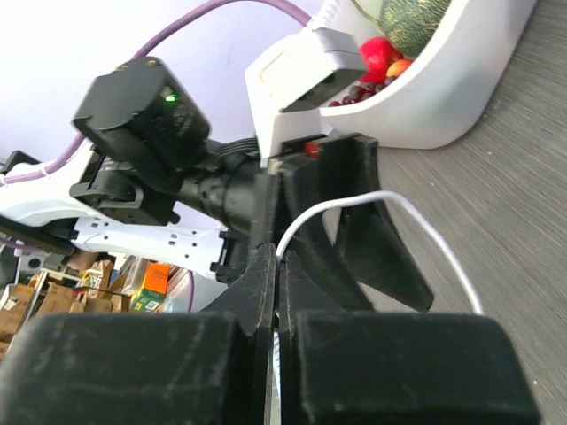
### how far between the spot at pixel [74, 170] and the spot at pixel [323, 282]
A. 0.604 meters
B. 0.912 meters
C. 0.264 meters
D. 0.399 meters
C

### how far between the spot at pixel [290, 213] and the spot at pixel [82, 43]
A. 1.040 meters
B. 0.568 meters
B

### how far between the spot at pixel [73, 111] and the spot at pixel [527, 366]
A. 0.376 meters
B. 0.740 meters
B

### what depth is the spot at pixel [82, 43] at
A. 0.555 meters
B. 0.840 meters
A

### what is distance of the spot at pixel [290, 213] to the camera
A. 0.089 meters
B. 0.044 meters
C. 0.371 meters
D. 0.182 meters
D

